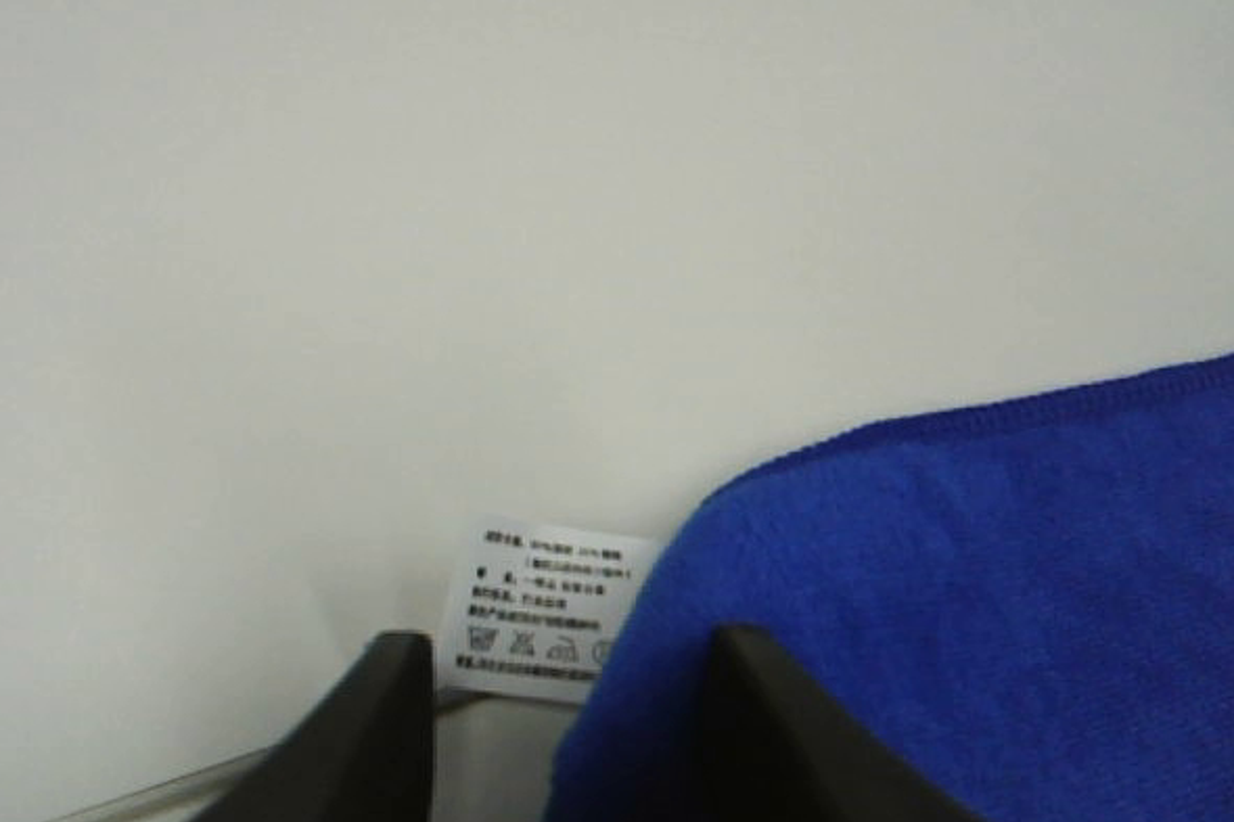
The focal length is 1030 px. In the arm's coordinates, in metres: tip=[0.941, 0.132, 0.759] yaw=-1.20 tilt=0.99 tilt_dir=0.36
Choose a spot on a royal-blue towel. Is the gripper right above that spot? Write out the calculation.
Royal-blue towel: at (1002, 578)
Spot straight below the gripper: (554, 788)
Error right in the picture ≈ 0.072 m
Error up in the picture ≈ 0.034 m
Picture right, in the arm's axes = (cos(yaw), sin(yaw)) = (cos(-1.20), sin(-1.20)) = (0.362, -0.932)
Picture up, in the arm's axes = (-sin(yaw), cos(yaw)) = (0.932, 0.362)
Move = error right × picture right + error up × picture up = 0.072 × (0.362, -0.932) + 0.034 × (0.932, 0.362) = (0.058, -0.055) m
New position = tip + move = (0.941, 0.132) + (0.058, -0.055) = (0.999, 0.077) m
Distance to move = √(0.058² + (-0.055)²) = 0.080 m
Lined up (within 0.02 m)? 0.080 ≥ 0.02, so no
